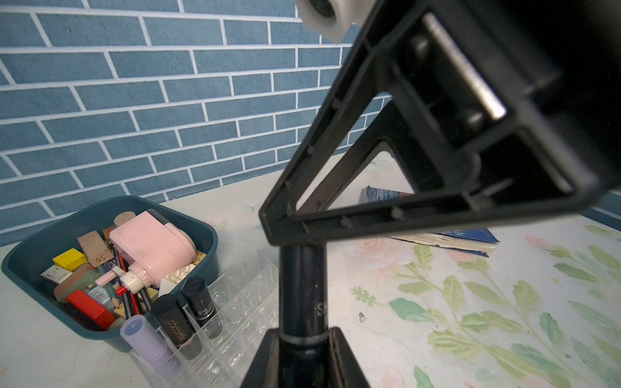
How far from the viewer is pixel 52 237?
1.024 feet

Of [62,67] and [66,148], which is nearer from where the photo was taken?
[62,67]

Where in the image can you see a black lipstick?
(302,289)

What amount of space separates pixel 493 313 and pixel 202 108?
58.2 cm

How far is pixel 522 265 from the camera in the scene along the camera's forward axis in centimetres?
34.9

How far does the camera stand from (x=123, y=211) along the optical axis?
0.375m

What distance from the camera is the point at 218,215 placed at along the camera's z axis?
0.435 m

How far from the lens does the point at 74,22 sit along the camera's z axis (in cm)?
31.2

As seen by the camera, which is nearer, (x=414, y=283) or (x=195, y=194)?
(x=414, y=283)

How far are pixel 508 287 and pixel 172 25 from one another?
654 millimetres

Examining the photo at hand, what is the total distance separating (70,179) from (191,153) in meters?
0.201

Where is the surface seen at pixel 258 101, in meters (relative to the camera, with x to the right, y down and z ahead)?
(-0.103, -0.225, 0.491)

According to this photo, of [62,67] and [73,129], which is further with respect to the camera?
[73,129]

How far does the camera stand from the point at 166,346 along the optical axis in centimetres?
20.1

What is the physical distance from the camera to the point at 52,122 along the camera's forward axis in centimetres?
34.3

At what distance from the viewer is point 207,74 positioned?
0.421 meters

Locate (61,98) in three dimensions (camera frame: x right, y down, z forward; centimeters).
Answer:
(-37.5, -16.0, 33.8)

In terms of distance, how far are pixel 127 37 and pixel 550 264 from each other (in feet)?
2.496
